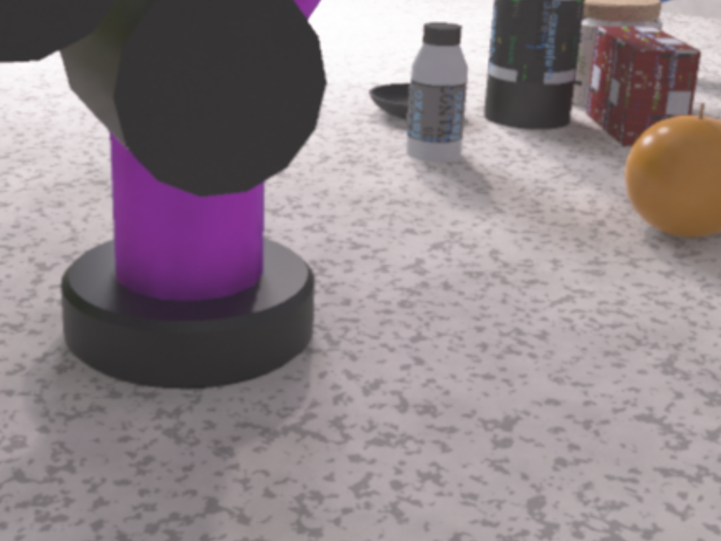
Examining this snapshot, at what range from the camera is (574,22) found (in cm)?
93.1

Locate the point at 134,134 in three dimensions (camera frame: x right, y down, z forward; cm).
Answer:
(-9.5, -5.7, 46.2)

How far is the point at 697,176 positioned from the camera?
27.01 inches

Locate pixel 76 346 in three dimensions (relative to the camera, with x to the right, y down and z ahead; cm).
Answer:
(-13.6, 3.6, 52.7)

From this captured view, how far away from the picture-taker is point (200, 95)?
18.46 inches

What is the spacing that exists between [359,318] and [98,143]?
365mm

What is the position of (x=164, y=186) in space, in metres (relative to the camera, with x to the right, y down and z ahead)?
(-0.089, -0.038, 0.501)

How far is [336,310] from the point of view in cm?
60.3

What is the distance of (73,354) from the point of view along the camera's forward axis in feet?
1.747

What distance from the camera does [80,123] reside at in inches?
36.18

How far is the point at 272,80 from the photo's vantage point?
48.1cm

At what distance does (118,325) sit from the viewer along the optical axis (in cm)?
50.4

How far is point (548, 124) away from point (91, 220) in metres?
0.423

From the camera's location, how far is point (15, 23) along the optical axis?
15.13 inches
